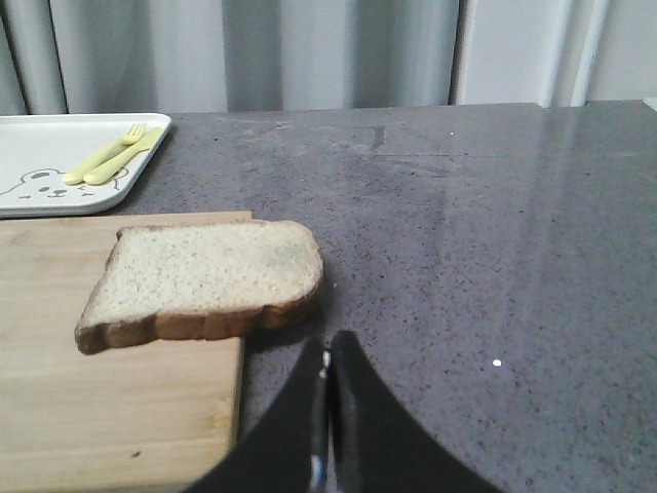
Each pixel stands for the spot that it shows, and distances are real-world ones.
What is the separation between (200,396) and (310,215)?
0.228m

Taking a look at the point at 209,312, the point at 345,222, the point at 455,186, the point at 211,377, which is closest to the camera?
the point at 211,377

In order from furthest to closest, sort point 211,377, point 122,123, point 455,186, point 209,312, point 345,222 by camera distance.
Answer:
1. point 122,123
2. point 455,186
3. point 345,222
4. point 209,312
5. point 211,377

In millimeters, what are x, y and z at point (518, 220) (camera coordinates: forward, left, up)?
(437, -166, 12)

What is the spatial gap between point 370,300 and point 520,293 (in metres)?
0.103

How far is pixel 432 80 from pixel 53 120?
1.692 feet

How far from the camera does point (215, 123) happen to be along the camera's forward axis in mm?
674

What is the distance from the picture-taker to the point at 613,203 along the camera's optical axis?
46.1cm

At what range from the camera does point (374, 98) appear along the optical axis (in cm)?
74.7

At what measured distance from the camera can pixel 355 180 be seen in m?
0.515

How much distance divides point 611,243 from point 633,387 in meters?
0.160

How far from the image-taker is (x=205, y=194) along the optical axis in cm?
48.8

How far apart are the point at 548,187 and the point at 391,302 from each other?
0.249 meters

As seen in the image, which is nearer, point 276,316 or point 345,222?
point 276,316

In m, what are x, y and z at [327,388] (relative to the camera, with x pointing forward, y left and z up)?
(0.089, 0.000, -0.027)

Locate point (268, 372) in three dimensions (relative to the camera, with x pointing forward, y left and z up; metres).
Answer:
(0.285, 0.032, -0.077)

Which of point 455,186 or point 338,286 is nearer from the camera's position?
point 338,286

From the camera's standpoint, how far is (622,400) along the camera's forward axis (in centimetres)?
26.5

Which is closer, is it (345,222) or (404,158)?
(345,222)

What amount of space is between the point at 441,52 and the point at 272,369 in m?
0.574

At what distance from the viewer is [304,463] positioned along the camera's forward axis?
66mm

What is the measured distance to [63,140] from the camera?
1.990 feet

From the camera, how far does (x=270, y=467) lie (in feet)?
0.215
